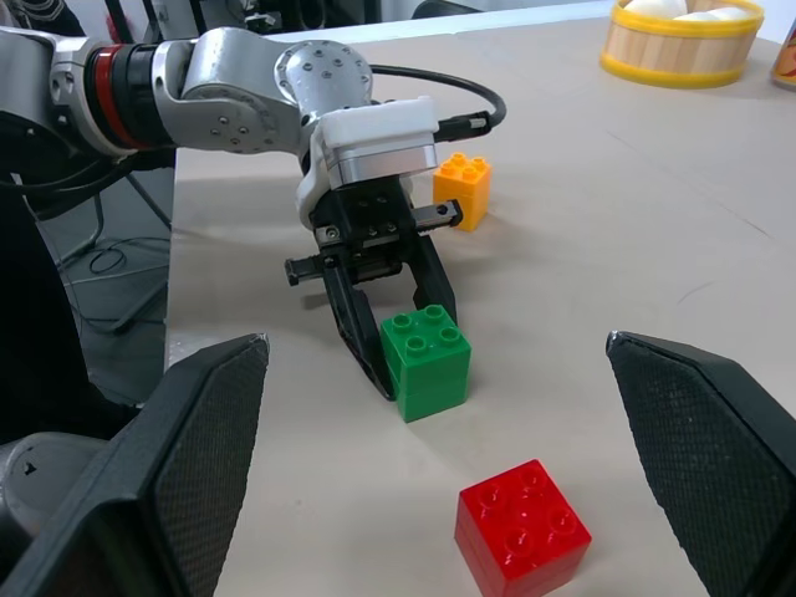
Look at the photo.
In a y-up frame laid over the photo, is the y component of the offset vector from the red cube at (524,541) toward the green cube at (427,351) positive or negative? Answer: positive
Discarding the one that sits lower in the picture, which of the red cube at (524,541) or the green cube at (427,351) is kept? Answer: the green cube
